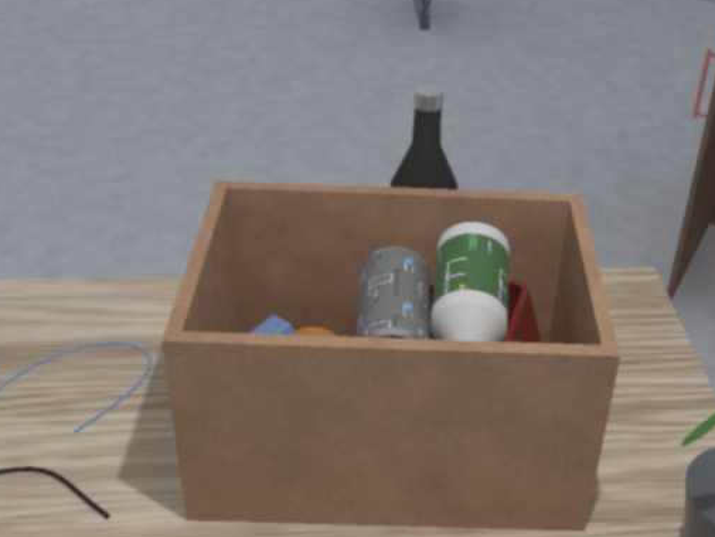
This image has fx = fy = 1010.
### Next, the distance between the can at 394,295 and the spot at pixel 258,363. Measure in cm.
~14.1 cm

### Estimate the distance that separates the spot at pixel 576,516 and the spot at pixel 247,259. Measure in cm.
~43.4 cm

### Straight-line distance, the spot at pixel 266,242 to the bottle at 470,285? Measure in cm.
~27.2 cm

